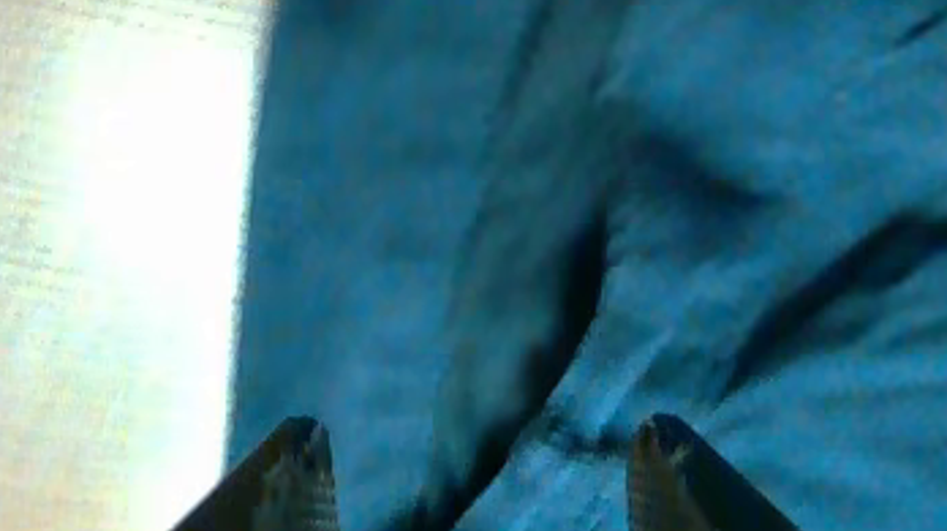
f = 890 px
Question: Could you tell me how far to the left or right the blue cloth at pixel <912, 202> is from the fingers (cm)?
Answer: right 7.6cm

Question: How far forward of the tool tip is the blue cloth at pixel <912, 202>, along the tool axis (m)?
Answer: 0.064m

